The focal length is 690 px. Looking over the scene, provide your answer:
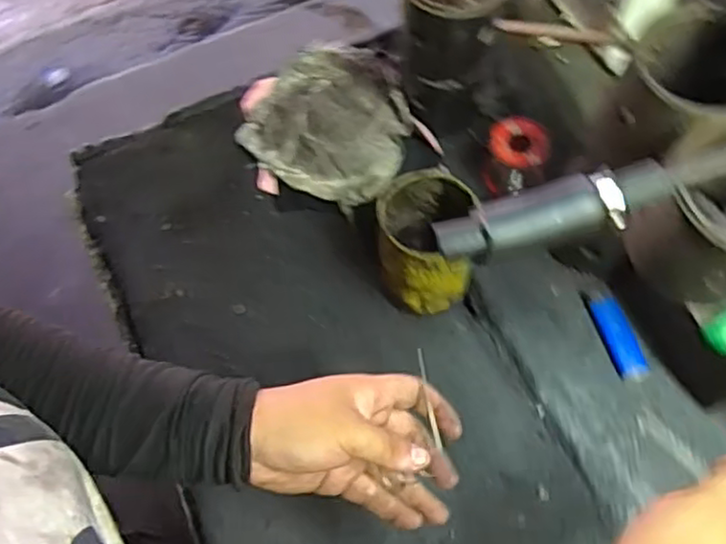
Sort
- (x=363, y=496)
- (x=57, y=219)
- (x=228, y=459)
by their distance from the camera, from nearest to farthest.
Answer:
(x=228, y=459)
(x=363, y=496)
(x=57, y=219)

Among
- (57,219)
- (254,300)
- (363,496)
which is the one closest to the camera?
(363,496)

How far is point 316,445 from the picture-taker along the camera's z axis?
14.96 inches

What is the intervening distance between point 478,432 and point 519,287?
0.136m

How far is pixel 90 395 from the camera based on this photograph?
392mm

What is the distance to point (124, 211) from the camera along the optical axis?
662 millimetres

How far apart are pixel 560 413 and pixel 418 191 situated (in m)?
0.217

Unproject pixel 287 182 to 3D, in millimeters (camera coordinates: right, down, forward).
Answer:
(-72, -85, 656)

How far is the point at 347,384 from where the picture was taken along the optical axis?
413 mm

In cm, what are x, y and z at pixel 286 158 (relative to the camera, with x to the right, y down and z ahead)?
(-7.3, -10.8, 65.6)

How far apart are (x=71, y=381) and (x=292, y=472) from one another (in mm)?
138

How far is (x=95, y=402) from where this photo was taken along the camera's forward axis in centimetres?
39.0

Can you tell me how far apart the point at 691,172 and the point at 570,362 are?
0.245 meters

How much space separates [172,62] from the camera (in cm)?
184.1

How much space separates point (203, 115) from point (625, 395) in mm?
475

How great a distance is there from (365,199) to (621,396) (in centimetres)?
27.9

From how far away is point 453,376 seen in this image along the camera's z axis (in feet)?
1.897

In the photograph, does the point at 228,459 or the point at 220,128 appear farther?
the point at 220,128

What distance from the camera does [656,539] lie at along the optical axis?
34.5 cm

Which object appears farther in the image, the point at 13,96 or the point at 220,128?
the point at 13,96

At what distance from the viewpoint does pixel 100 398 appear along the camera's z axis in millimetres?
391

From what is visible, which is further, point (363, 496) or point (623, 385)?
point (623, 385)

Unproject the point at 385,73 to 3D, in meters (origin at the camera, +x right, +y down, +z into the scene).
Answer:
(0.022, -0.191, 0.661)
